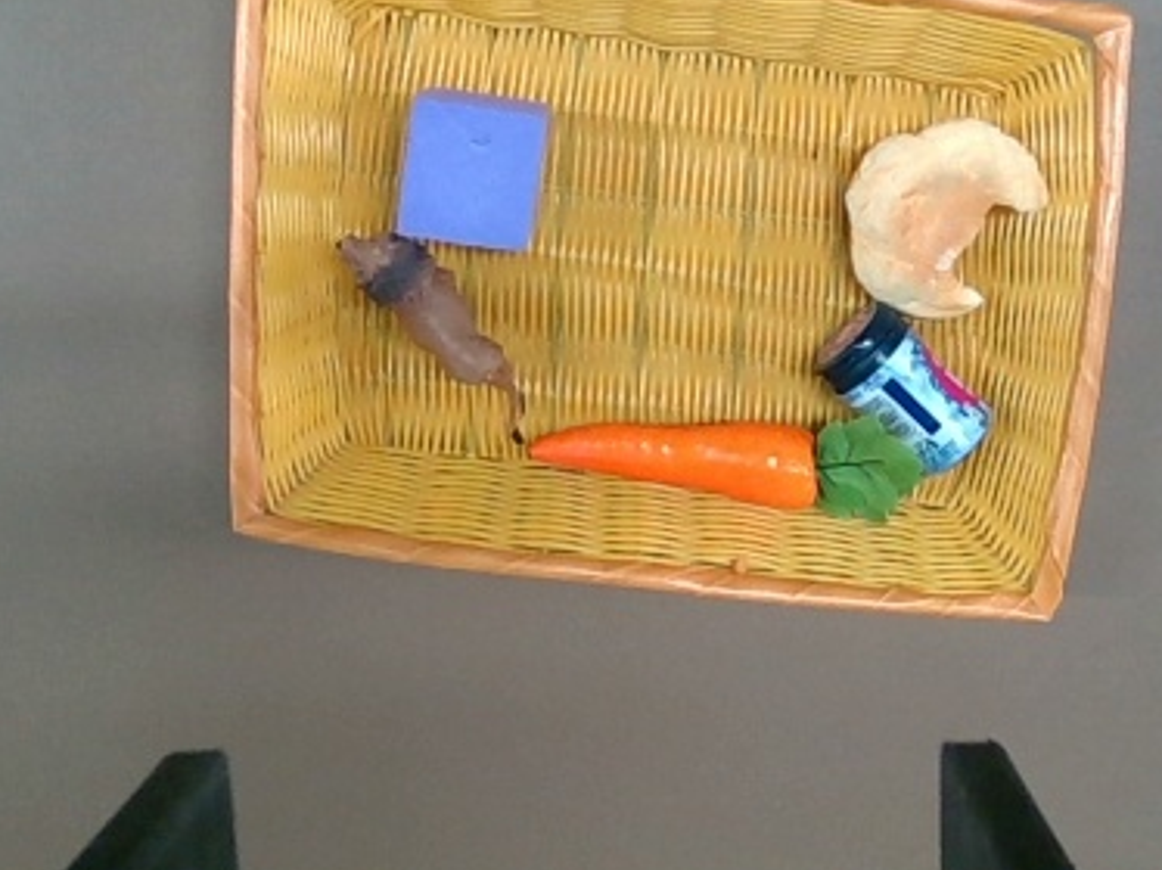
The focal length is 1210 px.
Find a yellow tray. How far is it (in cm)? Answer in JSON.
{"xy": [716, 88], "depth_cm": 58.1}
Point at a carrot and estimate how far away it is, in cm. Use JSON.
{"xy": [750, 461], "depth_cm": 58.2}
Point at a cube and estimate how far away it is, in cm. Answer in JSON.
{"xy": [473, 156], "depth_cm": 52.9}
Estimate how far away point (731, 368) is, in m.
0.60
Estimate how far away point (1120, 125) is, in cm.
53.5
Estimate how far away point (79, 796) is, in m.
0.62
